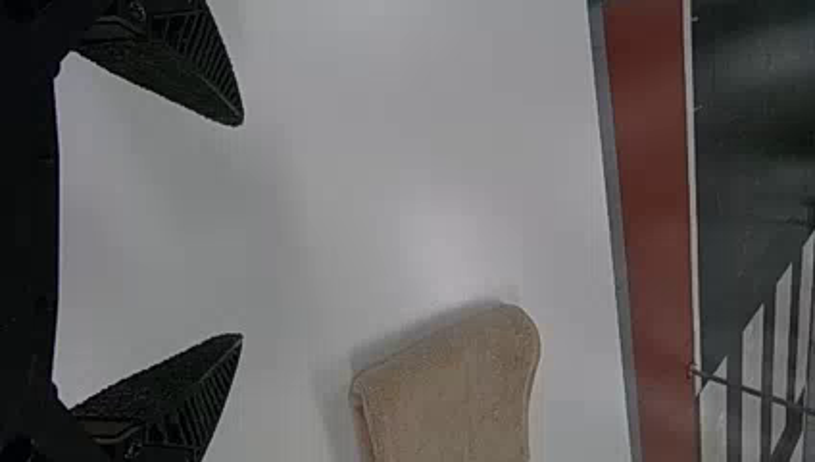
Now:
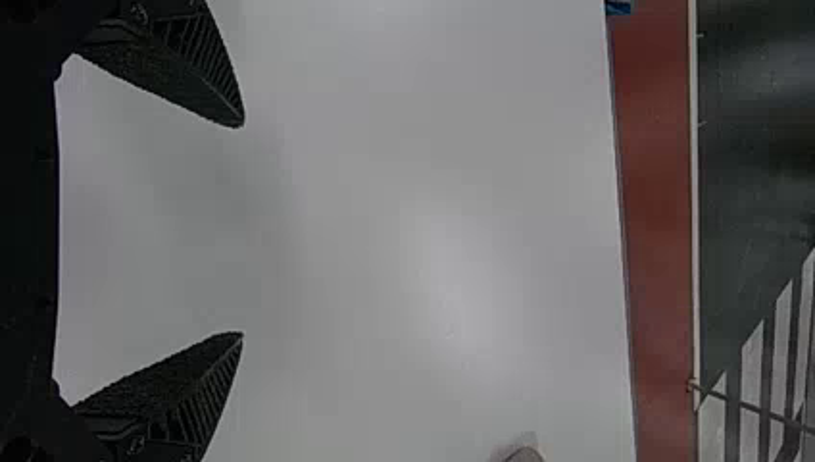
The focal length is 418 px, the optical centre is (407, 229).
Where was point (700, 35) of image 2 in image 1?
[695, 19]
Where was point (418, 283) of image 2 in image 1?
[397, 256]
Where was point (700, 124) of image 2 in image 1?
[696, 108]
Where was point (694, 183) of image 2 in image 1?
[692, 168]
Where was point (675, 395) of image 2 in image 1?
[676, 380]
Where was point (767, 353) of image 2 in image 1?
[768, 336]
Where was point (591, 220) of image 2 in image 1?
[575, 195]
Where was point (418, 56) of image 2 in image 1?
[390, 26]
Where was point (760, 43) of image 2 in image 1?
[756, 25]
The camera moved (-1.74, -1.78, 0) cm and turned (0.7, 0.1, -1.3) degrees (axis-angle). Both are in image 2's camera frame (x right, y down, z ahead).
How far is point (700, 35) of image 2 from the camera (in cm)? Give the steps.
In image 1: (695, 19)
Lens distortion: small
With the camera's turn undone = (695, 19) rotated by (-0.7, -0.1, 1.3) degrees = (697, 32)
Parallax in x = 697 - 700 = -3 px, too small to triangulate
Estimated depth ≈ 246.2 cm
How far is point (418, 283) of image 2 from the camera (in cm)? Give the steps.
In image 1: (397, 256)
Lens distortion: small
With the camera's turn undone = (397, 256) rotated by (-0.7, -0.1, 1.3) degrees = (396, 261)
Parallax in x = 396 - 418 = -22 px
Pixels from centre = 396 - 407 = -11 px
Depth = (focal length * move right - pixels from centre * move ahead) / parallax = (418 * (-1.74) - (-11) * 0) / (-22) = (-727.32 - 0) / (-22) = -727.32 / (-22) = 33.1 cm
